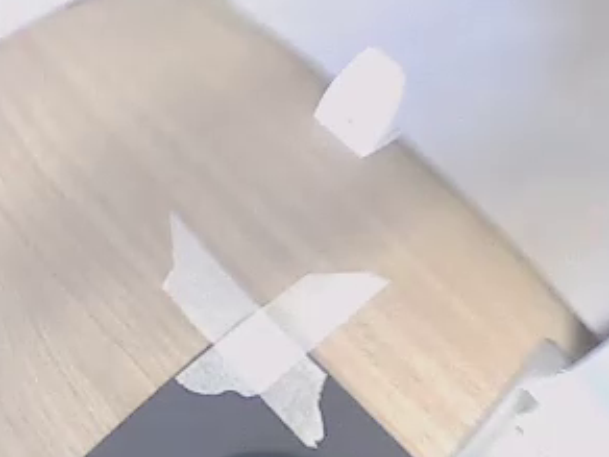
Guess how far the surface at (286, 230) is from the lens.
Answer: 0.299 metres
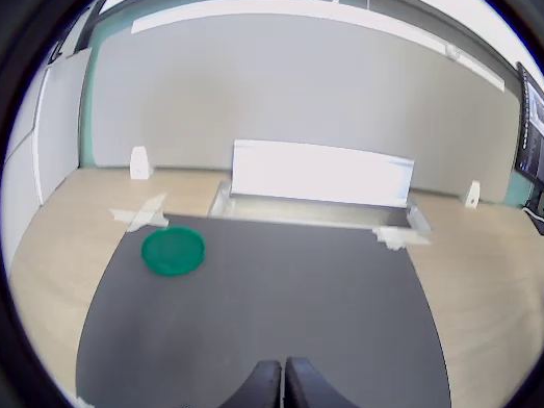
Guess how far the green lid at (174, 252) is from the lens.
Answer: 0.336 metres
